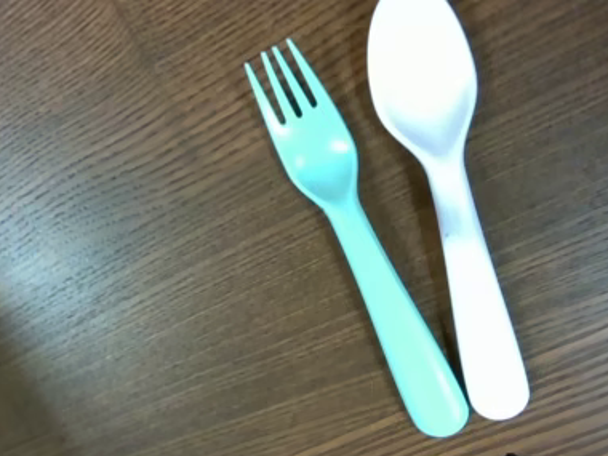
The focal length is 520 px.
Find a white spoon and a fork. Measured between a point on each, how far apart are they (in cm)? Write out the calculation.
White spoon: pixel (421, 72), depth ~ 16.6 cm
Fork: pixel (311, 136), depth ~ 18.0 cm
Gap across the image ~ 3.8 cm
Depth gap = 18.0 - 16.6 = 1.4 cm
Distance = sqrt(gap across the image**2 + depth gap**2) = sqrt(3.8**2 + 1.4**2) = 4.0 cm
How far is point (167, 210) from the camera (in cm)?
20.4
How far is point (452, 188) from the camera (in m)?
0.17
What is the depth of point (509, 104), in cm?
17.4
